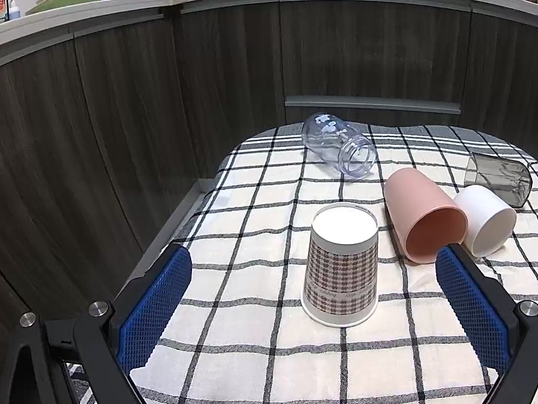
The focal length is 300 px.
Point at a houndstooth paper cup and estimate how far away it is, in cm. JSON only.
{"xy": [341, 264], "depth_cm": 20.1}
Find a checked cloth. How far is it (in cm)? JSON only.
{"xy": [269, 390], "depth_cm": 17.2}
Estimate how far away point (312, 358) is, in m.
0.20
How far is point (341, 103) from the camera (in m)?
0.92
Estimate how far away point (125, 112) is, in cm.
67.6
